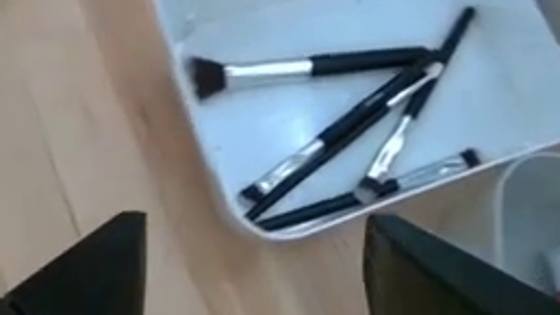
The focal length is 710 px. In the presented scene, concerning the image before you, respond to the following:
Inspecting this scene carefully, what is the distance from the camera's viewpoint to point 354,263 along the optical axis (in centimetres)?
37.9

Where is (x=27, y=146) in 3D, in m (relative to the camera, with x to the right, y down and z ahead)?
(-0.134, -0.006, 0.360)

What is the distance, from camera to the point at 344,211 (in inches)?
14.84

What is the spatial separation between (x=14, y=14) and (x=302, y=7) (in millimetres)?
163

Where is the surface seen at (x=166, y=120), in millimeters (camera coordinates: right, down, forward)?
(-62, -20, 378)

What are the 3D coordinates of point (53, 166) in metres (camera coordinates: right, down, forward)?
(-0.120, 0.005, 0.360)

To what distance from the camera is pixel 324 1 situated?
408 mm

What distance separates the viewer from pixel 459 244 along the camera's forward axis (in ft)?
1.184

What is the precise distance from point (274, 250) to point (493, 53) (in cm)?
17.0

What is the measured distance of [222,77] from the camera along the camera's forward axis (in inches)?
14.70

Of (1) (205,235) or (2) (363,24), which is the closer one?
(1) (205,235)

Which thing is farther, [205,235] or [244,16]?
[244,16]

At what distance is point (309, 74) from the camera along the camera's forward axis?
38.5cm

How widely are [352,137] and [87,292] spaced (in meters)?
0.315

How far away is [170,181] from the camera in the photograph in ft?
1.214

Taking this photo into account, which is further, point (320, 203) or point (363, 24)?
point (363, 24)

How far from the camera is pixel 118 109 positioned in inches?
14.72

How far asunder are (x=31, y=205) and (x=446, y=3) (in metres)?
0.261

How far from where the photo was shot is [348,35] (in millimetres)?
405

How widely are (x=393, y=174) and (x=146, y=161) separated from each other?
13.2 cm
